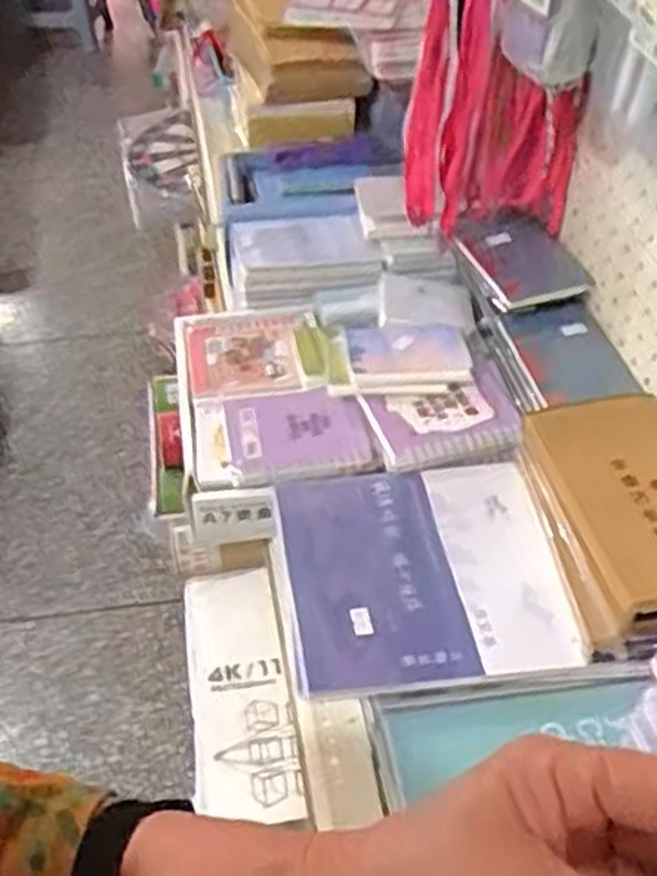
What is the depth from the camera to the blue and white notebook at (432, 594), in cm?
65.4
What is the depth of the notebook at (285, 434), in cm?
76.4
